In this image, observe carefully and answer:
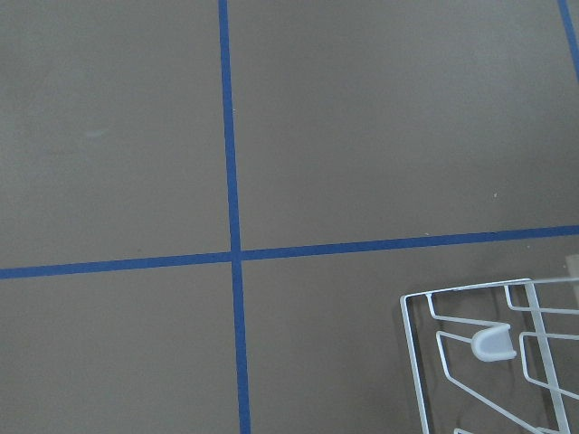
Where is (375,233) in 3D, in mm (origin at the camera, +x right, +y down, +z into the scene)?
(89, 15, 435)

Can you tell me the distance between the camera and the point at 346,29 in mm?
484

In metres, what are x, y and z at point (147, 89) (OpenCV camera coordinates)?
(-0.157, -0.143, 0.464)

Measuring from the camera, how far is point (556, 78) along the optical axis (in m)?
0.48

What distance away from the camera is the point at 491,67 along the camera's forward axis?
0.48m

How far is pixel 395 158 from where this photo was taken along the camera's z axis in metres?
0.45

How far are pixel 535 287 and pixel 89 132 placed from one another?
1.624 feet

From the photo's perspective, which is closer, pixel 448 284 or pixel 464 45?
pixel 448 284

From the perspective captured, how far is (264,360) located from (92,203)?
23.8 cm

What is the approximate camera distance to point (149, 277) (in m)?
0.42

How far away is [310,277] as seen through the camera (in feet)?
1.39

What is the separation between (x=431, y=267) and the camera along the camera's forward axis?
0.43m

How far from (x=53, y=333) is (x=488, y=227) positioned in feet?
1.48

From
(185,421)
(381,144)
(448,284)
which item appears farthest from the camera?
(381,144)

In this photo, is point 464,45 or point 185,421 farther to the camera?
point 464,45

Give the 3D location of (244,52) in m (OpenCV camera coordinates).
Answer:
(-0.051, -0.188, 0.476)

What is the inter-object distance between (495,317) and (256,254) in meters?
0.25

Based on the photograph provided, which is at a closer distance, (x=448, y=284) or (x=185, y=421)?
(x=185, y=421)

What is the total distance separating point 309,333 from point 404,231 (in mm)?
143

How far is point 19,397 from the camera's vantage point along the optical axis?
1.298 ft

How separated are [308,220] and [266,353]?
14.0 centimetres

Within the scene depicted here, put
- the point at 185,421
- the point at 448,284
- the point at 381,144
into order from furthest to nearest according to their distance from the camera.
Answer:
the point at 381,144 → the point at 448,284 → the point at 185,421

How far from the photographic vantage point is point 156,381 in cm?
40.1
